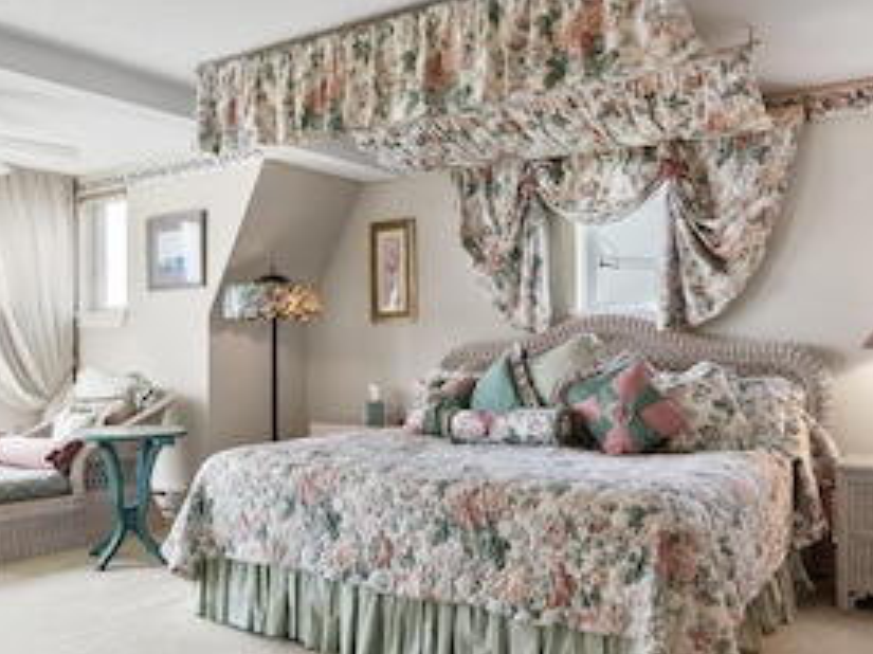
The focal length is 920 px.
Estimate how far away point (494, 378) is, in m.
4.64
